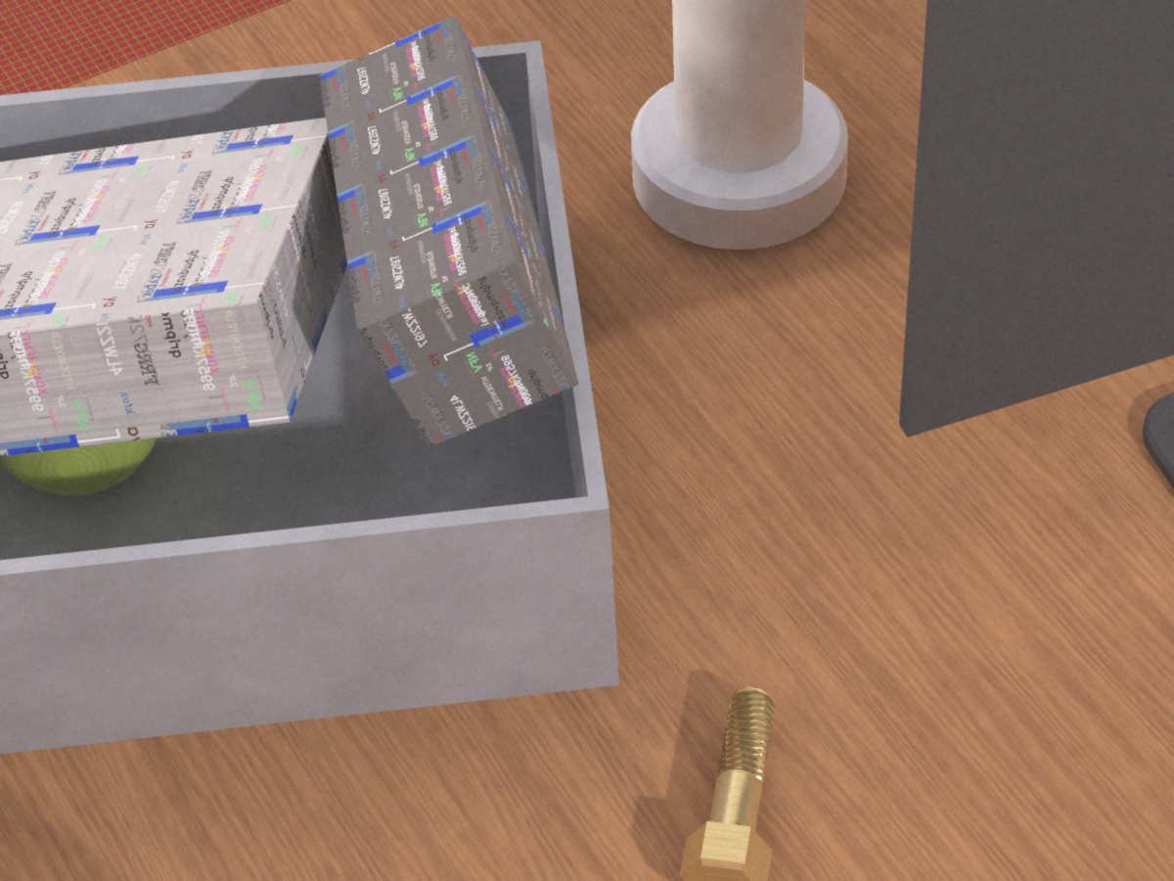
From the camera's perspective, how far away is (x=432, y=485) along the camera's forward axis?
1.250 meters

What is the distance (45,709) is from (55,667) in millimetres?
30

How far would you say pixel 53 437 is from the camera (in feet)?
3.631

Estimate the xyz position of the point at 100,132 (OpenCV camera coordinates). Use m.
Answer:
(-0.236, -0.149, 1.285)

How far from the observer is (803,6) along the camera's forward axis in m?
1.290

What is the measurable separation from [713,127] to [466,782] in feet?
1.216

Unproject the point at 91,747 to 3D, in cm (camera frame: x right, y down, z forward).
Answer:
(-21.7, 13.4, 116.0)

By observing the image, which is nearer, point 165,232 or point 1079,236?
point 1079,236

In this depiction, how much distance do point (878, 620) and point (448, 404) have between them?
22.9 cm

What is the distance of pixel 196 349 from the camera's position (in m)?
1.080

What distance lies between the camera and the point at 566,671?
1.159 meters

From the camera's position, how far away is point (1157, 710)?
1149 millimetres

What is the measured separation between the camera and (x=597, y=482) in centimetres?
109.1

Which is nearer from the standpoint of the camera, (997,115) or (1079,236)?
(997,115)

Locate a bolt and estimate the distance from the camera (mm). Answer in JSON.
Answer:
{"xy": [736, 799], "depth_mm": 1098}

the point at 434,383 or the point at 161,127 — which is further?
the point at 161,127

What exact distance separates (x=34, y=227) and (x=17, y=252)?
0.080ft

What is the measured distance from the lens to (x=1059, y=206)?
39.28 inches
